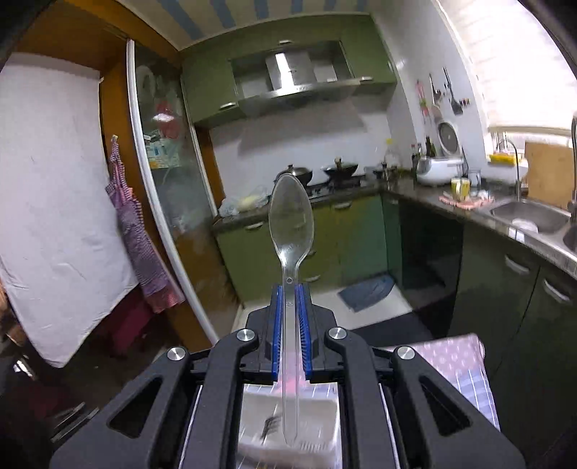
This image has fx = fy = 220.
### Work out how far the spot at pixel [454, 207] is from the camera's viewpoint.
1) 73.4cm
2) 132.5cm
1

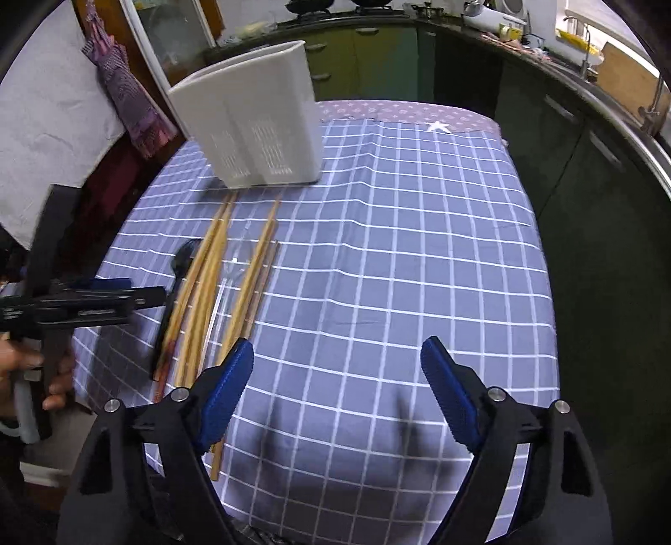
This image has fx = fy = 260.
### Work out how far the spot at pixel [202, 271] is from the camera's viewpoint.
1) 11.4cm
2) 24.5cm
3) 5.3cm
2

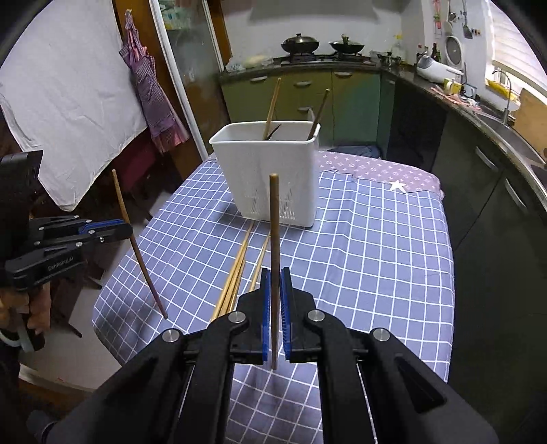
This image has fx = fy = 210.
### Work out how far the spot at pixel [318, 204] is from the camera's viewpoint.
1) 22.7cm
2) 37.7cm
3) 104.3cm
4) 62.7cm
2

